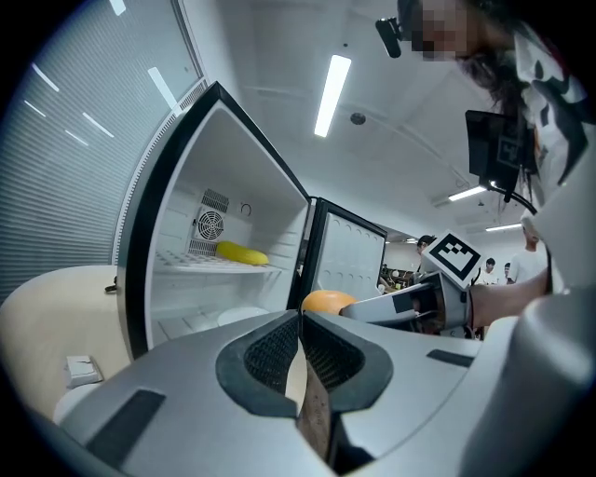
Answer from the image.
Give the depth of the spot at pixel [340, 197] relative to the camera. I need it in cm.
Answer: 296.2 centimetres.
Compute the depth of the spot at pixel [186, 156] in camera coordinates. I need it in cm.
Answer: 12.1 centimetres.
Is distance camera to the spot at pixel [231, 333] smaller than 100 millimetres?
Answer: Yes.
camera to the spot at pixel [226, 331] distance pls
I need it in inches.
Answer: 2.7 inches.
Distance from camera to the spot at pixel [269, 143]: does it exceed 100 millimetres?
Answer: Yes.
